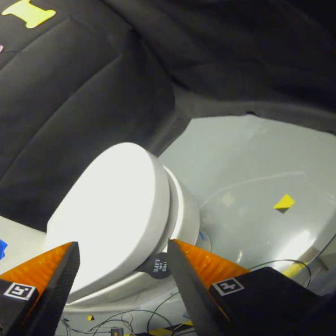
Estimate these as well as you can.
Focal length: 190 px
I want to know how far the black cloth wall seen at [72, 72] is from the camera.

Its depth is about 61.6 cm.

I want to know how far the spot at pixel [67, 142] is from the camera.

Its depth is about 73.8 cm.

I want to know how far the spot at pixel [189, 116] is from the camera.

Its depth is about 98.3 cm.

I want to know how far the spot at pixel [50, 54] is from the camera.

Its depth is about 52.5 cm.

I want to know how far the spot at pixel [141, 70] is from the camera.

Its depth is about 77.9 cm.

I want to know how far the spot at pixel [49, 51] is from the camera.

Its depth is about 51.4 cm.

